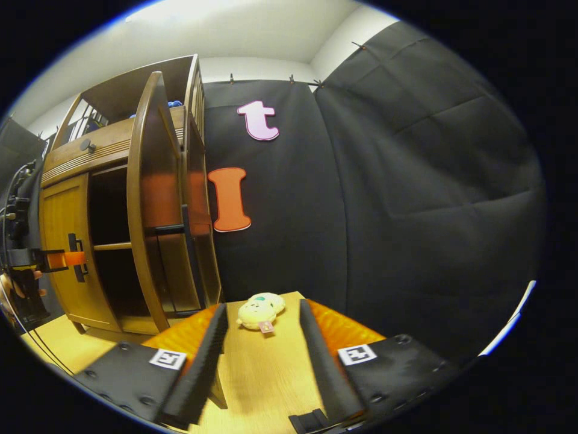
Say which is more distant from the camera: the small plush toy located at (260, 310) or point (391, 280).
point (391, 280)
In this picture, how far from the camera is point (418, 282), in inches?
About 23.7 in.
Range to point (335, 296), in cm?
Close to 95.7 cm.
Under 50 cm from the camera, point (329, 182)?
No.
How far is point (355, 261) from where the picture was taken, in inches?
That's 36.1 in.
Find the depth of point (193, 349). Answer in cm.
The camera is 6.6 cm from point (193, 349).
